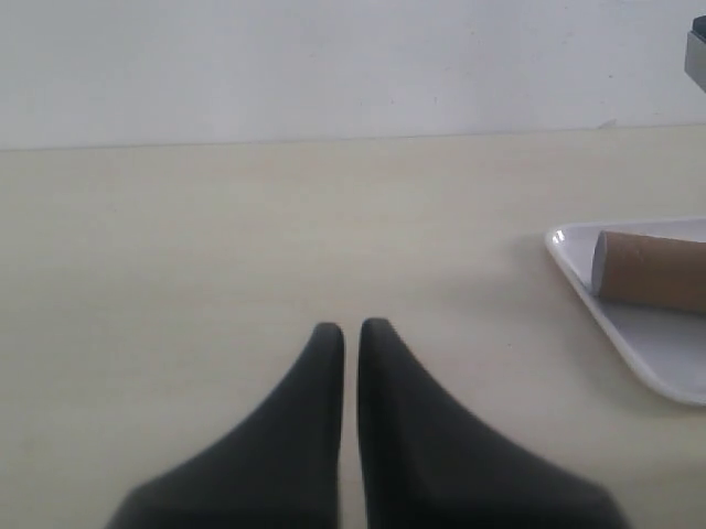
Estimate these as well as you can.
Question: Quick one: lateral offset from the jaws to the tray located at (x=652, y=352) in millimeters? A rough figure will do. Return JSON. Count right as positive.
Answer: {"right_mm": 197}

Question: If the hand keeps moving straight where it points, how far until the fingertips are level with the tray located at (x=652, y=352) in millimeters? A rough figure will do. Return JSON.
Answer: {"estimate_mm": 212}

